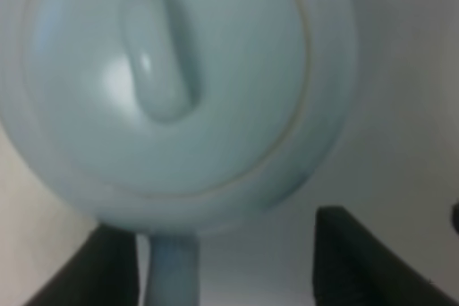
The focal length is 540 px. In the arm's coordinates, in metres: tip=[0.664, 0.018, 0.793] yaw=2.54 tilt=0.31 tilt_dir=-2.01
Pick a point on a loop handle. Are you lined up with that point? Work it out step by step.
Loop handle: at (172, 276)
Going straight down, the gripper lands at: (221, 192)
Offset right in the picture ≈ -0.010 m
Offset up in the picture ≈ -0.002 m
Picture right, in the arm's axes = (cos(yaw), sin(yaw)) = (cos(2.54), sin(2.54)) = (-0.824, 0.566)
Picture up, in the arm's axes = (-sin(yaw), cos(yaw)) = (-0.566, -0.824)
Move = offset right * picture right + offset up * picture up = -0.010 * (-0.824, 0.566) + (-0.002) * (-0.566, -0.824) = (0.009, -0.004) m
New position = tip + move = (0.664, 0.018) + (0.009, -0.004) = (0.673, 0.014) m
Length of the move = sqrt(0.009^2 + (-0.004)^2) = 0.010 m
Lined up (within 0.02 m)? 0.010 < 0.02, so yes
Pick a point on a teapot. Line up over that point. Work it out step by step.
Teapot: at (174, 53)
Going straight down, the gripper lands at: (221, 192)
Offset right in the picture ≈ -0.007 m
Offset up in the picture ≈ 0.042 m
Picture right, in the arm's axes = (cos(yaw), sin(yaw)) = (cos(2.54), sin(2.54)) = (-0.824, 0.566)
Picture up, in the arm's axes = (-sin(yaw), cos(yaw)) = (-0.566, -0.824)
Move = offset right * picture right + offset up * picture up = -0.007 * (-0.824, 0.566) + 0.042 * (-0.566, -0.824) = (-0.018, -0.039) m
New position = tip + move = (0.664, 0.018) + (-0.018, -0.039) = (0.646, -0.021) m
Length of the move = sqrt((-0.018)^2 + (-0.039)^2) = 0.043 m
Lined up before moving (within 0.02 m)? 0.043 >= 0.02, so no
